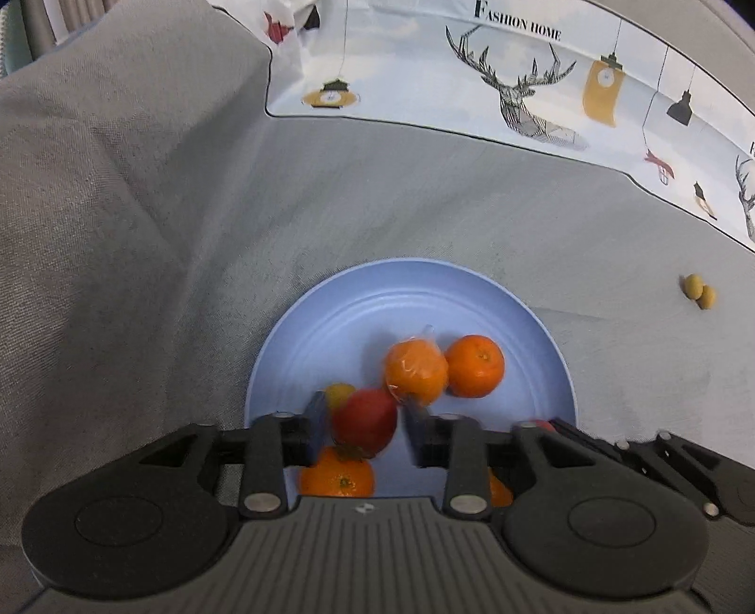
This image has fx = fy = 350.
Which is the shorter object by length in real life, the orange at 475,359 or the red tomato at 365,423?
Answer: red tomato
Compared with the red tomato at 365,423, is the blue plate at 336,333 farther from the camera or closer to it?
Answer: farther
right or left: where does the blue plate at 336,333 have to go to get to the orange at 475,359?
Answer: right
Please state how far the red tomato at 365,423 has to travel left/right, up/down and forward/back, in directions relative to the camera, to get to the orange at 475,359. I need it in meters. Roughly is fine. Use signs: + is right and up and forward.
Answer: [0.06, 0.02, 0.05]
